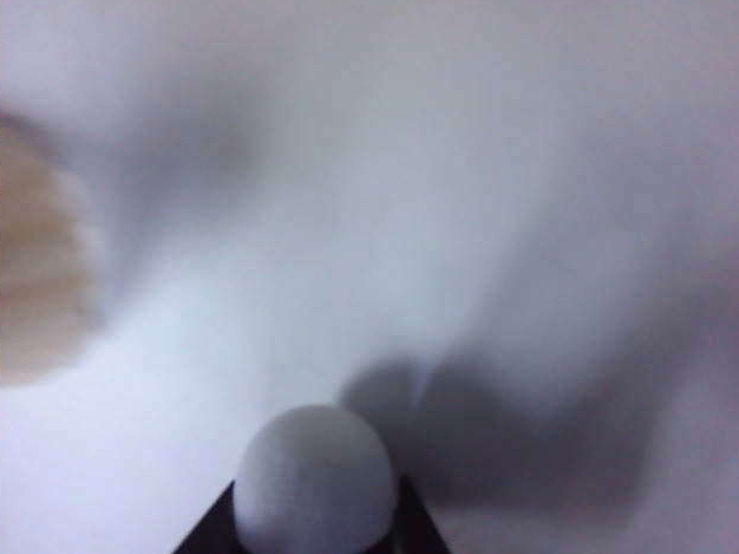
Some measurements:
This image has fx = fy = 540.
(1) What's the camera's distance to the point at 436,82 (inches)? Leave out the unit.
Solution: 3.5
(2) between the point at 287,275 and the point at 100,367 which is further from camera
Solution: point at 100,367
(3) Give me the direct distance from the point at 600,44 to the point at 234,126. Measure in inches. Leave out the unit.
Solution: 2.5
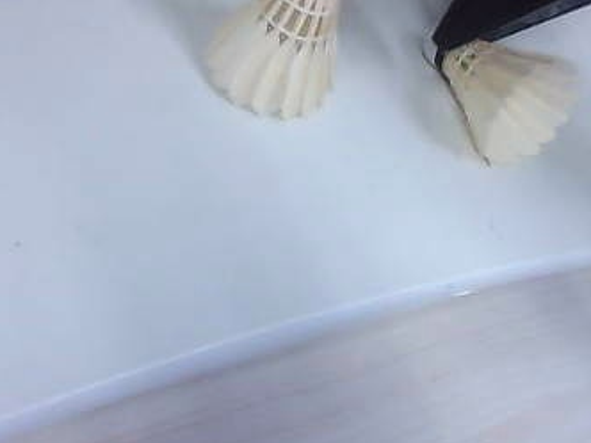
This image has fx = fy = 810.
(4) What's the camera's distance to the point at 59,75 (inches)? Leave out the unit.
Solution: 13.7
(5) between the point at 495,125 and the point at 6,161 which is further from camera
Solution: point at 495,125
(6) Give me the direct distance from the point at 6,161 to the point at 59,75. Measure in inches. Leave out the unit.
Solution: 2.0
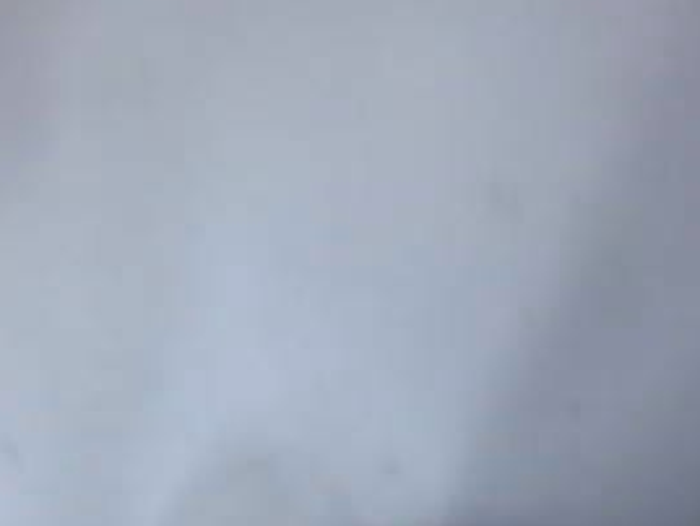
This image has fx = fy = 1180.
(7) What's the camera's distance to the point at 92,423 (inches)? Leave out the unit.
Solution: 4.3
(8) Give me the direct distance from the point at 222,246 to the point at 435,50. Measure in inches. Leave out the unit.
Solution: 1.0
